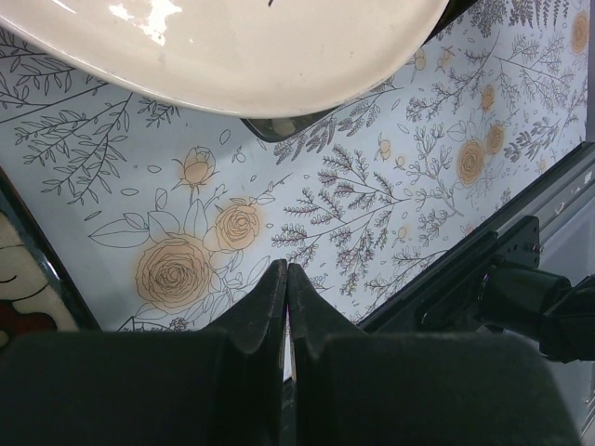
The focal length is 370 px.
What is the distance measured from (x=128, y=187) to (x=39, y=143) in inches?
1.49

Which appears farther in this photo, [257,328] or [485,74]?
[485,74]

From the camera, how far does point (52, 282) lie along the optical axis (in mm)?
141

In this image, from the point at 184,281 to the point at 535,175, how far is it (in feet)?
1.236

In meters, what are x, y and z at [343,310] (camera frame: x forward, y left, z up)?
(0.260, -0.038, -0.060)

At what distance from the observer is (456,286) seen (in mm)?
327

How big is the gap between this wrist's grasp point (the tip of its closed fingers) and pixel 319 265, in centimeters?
9.3

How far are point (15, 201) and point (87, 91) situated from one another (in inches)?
2.12

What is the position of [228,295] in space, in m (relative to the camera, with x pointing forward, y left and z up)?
(0.207, 0.035, -0.039)

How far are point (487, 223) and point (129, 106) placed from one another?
0.323 m

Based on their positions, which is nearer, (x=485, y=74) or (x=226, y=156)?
(x=226, y=156)

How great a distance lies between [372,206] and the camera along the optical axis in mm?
256

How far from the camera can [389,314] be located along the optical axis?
0.289 metres

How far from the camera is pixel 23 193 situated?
14.6 cm

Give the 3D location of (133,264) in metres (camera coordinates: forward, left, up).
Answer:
(0.175, 0.076, -0.018)

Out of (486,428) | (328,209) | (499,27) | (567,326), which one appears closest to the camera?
(486,428)

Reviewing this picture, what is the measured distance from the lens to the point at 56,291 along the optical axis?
143mm

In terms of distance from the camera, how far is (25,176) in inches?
5.71

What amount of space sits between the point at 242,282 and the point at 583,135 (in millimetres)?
456

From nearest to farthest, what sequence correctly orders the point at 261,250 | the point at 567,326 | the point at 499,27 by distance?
the point at 261,250
the point at 567,326
the point at 499,27

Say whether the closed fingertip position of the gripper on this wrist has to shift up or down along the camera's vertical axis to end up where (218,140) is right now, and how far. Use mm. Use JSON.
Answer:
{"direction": "up", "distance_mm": 62}

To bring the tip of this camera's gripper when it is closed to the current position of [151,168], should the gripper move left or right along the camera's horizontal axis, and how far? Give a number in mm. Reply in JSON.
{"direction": "left", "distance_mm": 64}

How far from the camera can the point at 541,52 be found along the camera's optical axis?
341 millimetres

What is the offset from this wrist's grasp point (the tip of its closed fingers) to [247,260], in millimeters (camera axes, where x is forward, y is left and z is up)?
(60, 23, -2)

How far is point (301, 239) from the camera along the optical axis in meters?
0.228

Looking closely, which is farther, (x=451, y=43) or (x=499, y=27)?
(x=499, y=27)

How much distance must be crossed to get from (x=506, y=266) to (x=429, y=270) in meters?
0.092
